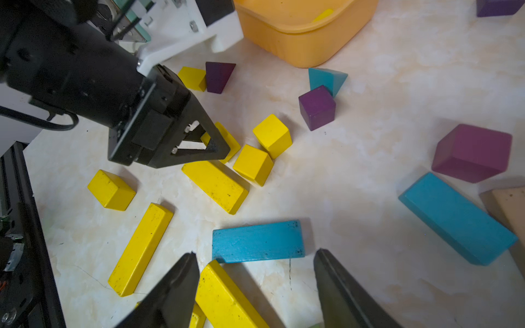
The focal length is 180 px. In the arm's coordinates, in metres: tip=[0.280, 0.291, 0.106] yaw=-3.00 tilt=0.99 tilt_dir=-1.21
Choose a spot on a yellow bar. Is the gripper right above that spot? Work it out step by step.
Yellow bar: pixel (227, 298)
Going straight down, the gripper lands at: (286, 262)
Offset right in the picture: about -0.049 m
Offset up in the picture: about -0.026 m
Picture right, in the arm's axes = (cos(yaw), sin(yaw)) = (cos(-3.00), sin(-3.00)) = (-0.990, -0.141)
Picture up, in the arm's axes = (-sin(yaw), cos(yaw)) = (0.141, -0.990)
Move = offset right * picture right + offset up * picture up = -0.049 * (-0.990, -0.141) + (-0.026) * (0.141, -0.990) = (0.045, 0.033) m
New position = tip + move = (0.280, 0.291) + (0.045, 0.033) = (0.325, 0.324) m
Length of the move = sqrt(0.045^2 + 0.033^2) = 0.056 m
Lined up (within 0.02 m)? 0.056 >= 0.02, so no
